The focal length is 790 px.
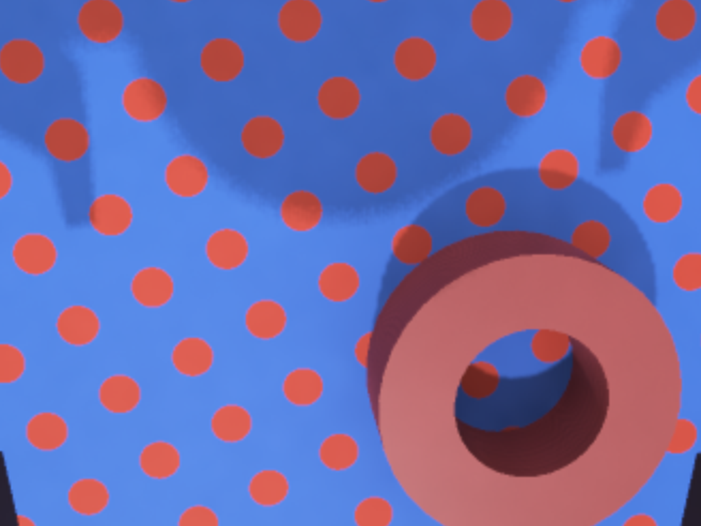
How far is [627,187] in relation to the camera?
0.175 meters

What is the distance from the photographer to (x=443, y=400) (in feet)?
0.535

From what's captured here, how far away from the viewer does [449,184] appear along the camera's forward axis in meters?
0.170

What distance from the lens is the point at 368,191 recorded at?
169 mm

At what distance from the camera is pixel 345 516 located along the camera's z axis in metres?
0.190

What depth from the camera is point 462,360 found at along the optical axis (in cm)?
16.1

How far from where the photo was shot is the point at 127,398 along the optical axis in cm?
17.6

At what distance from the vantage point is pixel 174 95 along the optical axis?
6.23 inches

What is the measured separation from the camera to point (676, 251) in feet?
0.592

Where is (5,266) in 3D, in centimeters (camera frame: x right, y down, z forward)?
(-7.2, 0.0, 16.4)
